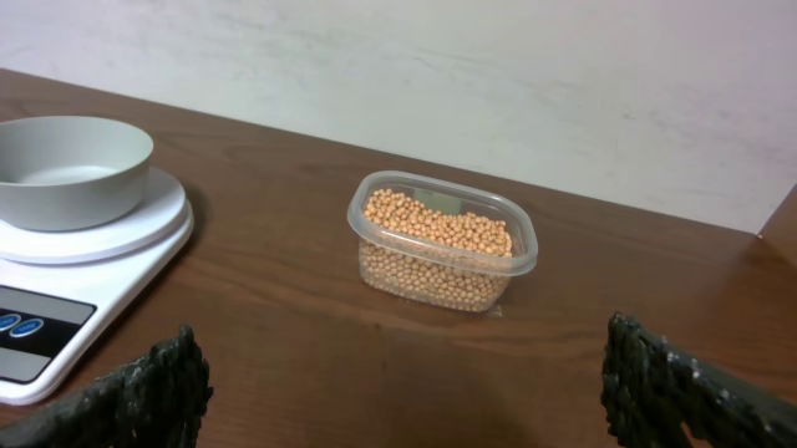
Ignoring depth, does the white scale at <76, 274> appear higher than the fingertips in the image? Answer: Yes.
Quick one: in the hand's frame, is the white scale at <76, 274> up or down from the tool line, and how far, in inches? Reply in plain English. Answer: The TCP, moving up or down in the gripper frame to center on the white scale at <76, 274>, needs to go 3.2 in down.
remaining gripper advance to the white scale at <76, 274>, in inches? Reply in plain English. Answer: The along-axis distance from the fingertips to the white scale at <76, 274> works out to 6.7 in.
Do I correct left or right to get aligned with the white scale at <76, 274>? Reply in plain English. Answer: The white scale at <76, 274> is positioned to the gripper's left.
